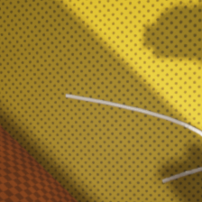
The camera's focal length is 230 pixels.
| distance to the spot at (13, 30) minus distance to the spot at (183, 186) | 107 millimeters |
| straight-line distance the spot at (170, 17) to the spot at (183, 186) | 279 millimeters |
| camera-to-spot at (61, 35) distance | 443 millimeters |
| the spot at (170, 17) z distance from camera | 400 millimeters |
